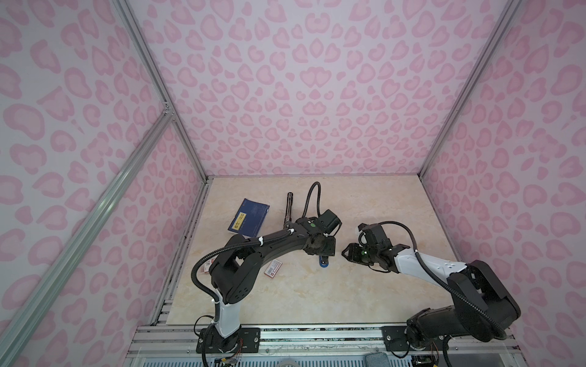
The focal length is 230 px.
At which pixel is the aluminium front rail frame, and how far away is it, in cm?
(314, 344), 74.3 cm
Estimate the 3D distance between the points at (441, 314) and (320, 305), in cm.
39.4
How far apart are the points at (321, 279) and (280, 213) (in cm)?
35.6
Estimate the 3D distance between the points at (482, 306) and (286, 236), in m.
0.422
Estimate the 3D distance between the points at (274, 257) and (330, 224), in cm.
23.1
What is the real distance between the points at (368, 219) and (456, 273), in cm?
59.2
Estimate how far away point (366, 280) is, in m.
0.881
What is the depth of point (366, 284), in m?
0.867
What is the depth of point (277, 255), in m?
0.562
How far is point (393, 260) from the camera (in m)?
0.647
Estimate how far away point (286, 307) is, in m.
0.815
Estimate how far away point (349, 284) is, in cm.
86.6
